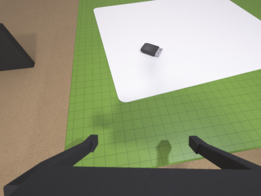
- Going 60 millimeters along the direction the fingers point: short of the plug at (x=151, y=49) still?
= yes
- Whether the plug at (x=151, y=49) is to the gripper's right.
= yes
